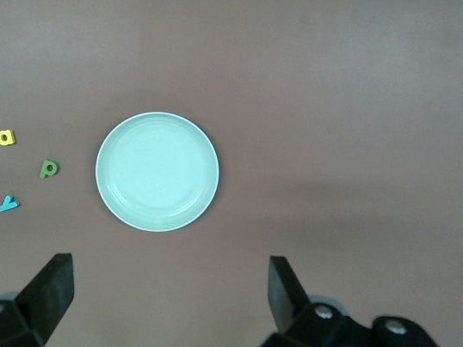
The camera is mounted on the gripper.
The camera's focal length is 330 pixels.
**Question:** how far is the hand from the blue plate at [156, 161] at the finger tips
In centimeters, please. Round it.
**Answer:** 40cm

